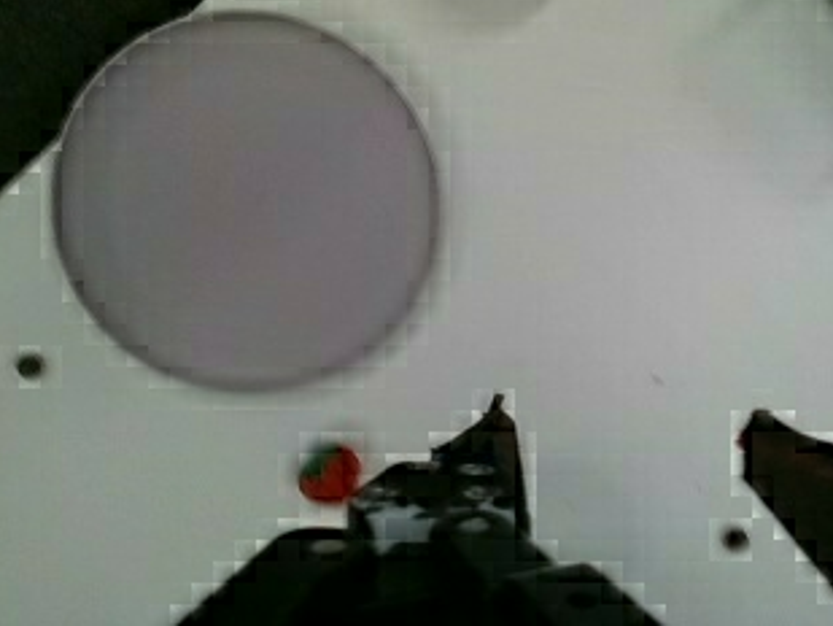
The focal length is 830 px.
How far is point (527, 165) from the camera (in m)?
0.553
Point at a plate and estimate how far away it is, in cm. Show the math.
Location: (249, 203)
Edges: (52, 201), (438, 201)
Size in pixels = 438 - 52 = 386 px
Actual size ≈ 24.4 cm
Distance = focal length × actual size / size in pixels = 830 × 24.4 / 386 = 52.5 cm
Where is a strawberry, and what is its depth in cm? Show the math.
Location: (332, 470)
Edges: (297, 474), (359, 474)
Size in pixels = 359 - 297 = 62 px
Actual size ≈ 4.0 cm
Distance = focal length × actual size / size in pixels = 830 × 4.0 / 62 = 53.5 cm
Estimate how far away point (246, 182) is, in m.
0.529
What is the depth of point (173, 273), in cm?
53.1
